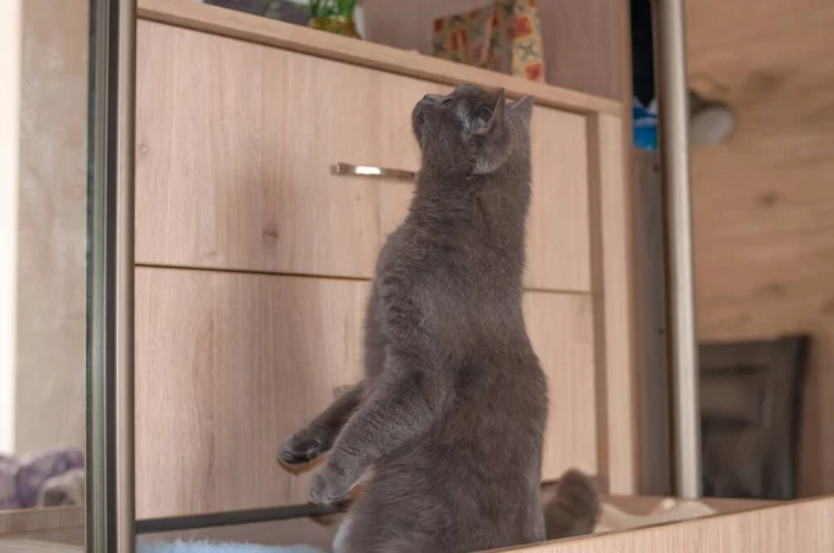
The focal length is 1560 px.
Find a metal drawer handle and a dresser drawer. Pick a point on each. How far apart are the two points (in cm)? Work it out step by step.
Metal drawer handle: pixel (371, 171), depth ≈ 178.4 cm
Dresser drawer: pixel (287, 380), depth ≈ 172.9 cm
Gap in the image plane ≈ 25.2 cm
Depth gap = 178.4 − 172.9 = 5.5 cm
Distance = √(gap in the image plane² + depth gap²) = √(25.2² + 5.5²) = 25.8 cm
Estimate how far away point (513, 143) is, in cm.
144.3
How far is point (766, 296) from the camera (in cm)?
211.9
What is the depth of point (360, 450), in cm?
132.5
